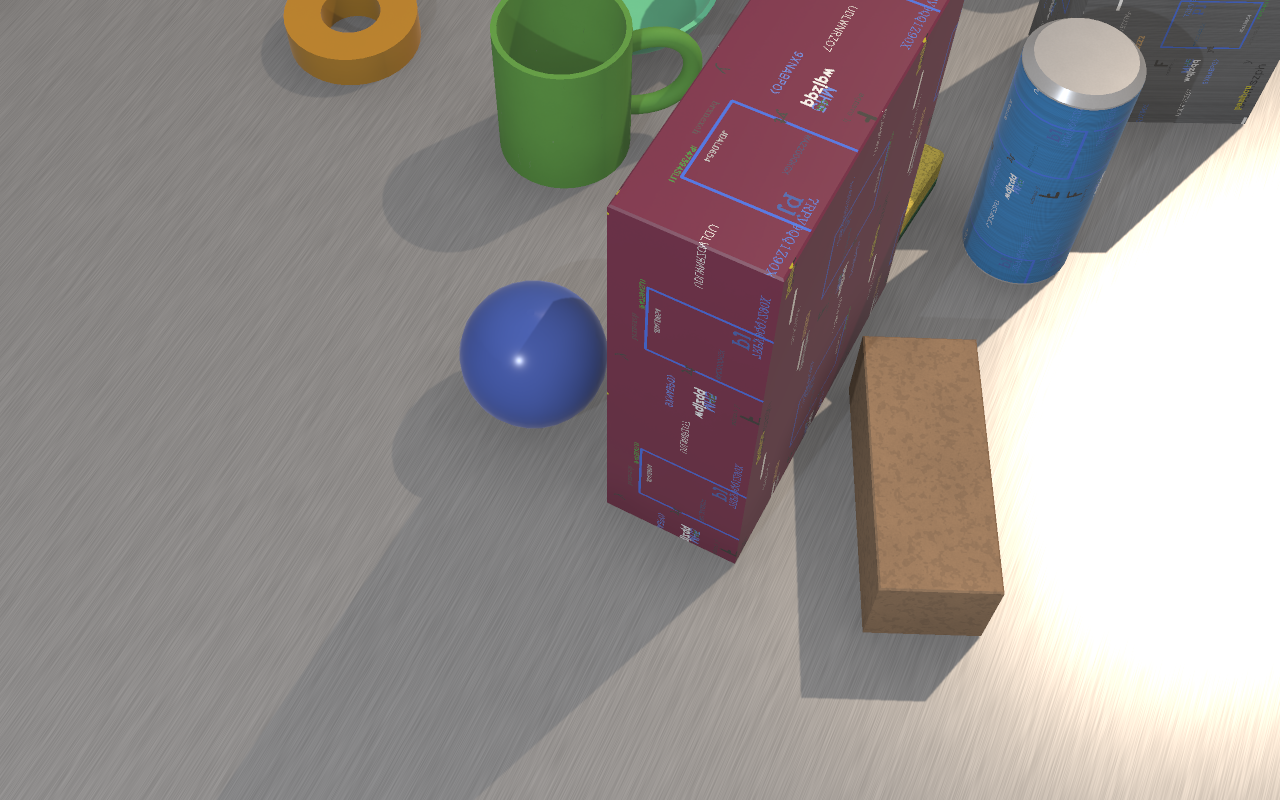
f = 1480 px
[request] I'd like the distance from the camera to the can at x=1051, y=147. No need to be exact.
[reply] The estimated depth of the can at x=1051, y=147 from the camera is 646 mm.
[request] Straight-line distance, the surface at x=355, y=663 to the ball at x=533, y=354? No need to be exact.
[reply] Straight-line distance, the surface at x=355, y=663 to the ball at x=533, y=354: 151 mm.
[request] quick q: the box at x=923, y=488 under 800 mm from the cam?
[reply] Yes
[request] Which is nearer in depth, the surface at x=678, y=444 or the surface at x=511, y=104?
[reply] Between the surface at x=678, y=444 and the surface at x=511, y=104, the one that comes first in depth is the surface at x=678, y=444.
[request] How far back from the lens is the ball at x=533, y=354? No need to be exact.
[reply] The camera sees the ball at x=533, y=354 at a depth of 634 mm.
[request] distance from the box at x=923, y=488 to the surface at x=500, y=82? No need to be exact.
[reply] The straight-line distance between the box at x=923, y=488 and the surface at x=500, y=82 is 284 mm.
